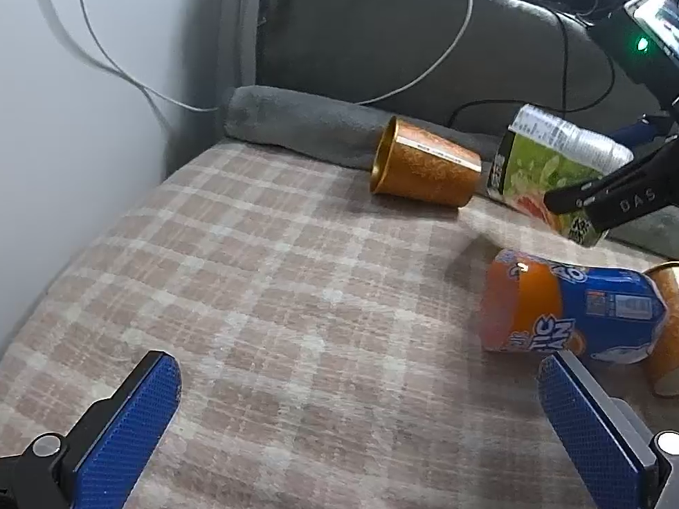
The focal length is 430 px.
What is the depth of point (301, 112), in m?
0.394
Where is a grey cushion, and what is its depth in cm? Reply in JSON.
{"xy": [358, 30], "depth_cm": 39.4}
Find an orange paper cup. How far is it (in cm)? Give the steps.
Location: (424, 172)
Endpoints: (420, 201), (435, 134)
Span in pixels = √((435 - 420)² + (201 - 134)²) = 69 px
Physical span ≈ 5.8 cm
Depth = focal length × physical span / span in pixels = 430 × 5.8 / 69 = 36.1 cm
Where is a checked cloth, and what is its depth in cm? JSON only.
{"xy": [266, 323], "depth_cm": 24.1}
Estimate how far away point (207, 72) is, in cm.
43.8
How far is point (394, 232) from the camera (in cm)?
33.5
